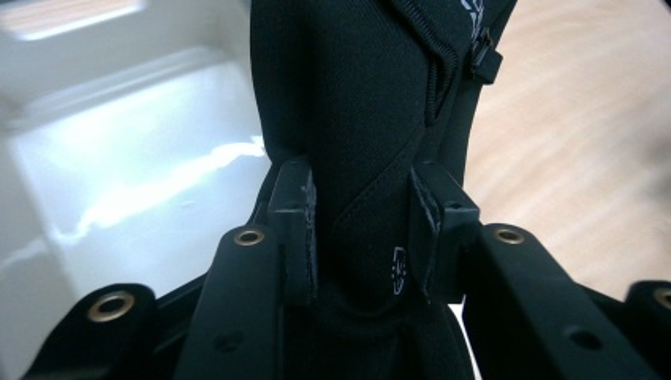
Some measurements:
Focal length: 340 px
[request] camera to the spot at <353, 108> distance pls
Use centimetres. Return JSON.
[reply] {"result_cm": 8.7}
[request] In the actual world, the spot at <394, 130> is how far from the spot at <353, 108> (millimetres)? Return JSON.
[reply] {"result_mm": 12}
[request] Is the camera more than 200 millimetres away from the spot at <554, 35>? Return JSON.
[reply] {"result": true}
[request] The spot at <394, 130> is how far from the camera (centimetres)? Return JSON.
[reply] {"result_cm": 9.0}
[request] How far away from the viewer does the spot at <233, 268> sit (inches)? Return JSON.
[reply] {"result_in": 2.6}
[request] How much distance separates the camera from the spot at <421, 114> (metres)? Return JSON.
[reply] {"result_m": 0.092}
